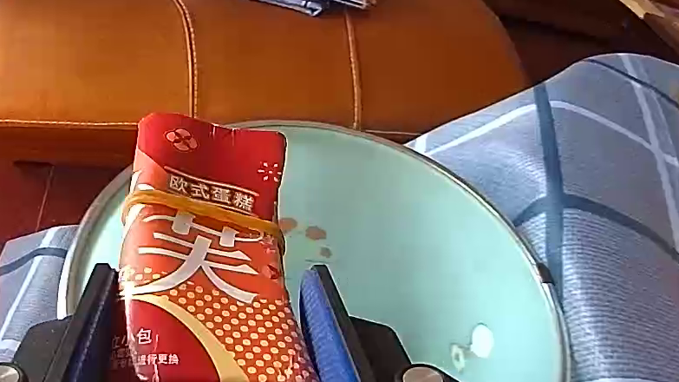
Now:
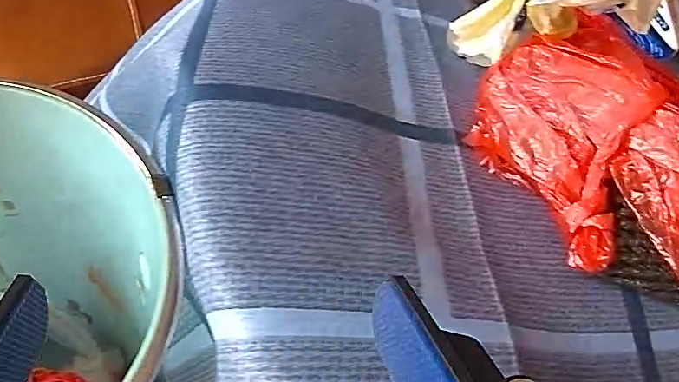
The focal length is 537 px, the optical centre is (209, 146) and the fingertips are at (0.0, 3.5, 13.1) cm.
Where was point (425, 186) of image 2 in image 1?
out of view
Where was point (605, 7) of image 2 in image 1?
out of view
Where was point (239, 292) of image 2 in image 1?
[622, 366]
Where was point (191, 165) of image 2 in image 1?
[576, 262]
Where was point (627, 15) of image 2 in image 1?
out of view
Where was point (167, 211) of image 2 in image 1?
[551, 295]
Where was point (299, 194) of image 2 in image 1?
[643, 298]
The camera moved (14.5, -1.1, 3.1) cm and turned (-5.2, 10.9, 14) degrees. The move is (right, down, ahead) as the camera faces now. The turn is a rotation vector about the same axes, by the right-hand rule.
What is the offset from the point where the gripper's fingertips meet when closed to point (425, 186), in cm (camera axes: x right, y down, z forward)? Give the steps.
Same point in image 1: out of view, so can't triangulate
Depth: about 20.7 cm
Right of the camera: about 8.9 cm
Down from the camera: about 1.6 cm
From the fingertips = (right, down, depth) - fingertips = (8.9, 1.6, 20.7) - (0.0, 3.5, 13.1) = (8.9, -1.9, 7.6) cm
If I closed now, would that point be between the fingertips? no
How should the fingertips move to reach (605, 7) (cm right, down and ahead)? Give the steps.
Same point in image 1: out of view, so can't triangulate
Depth: about 18.8 cm
Right of the camera: about 18.0 cm
Down from the camera: about -6.3 cm
From the fingertips = (right, down, depth) - fingertips = (18.0, -6.3, 18.8) - (0.0, 3.5, 13.1) = (18.0, -9.8, 5.7) cm
If I closed now, would that point be between the fingertips? no
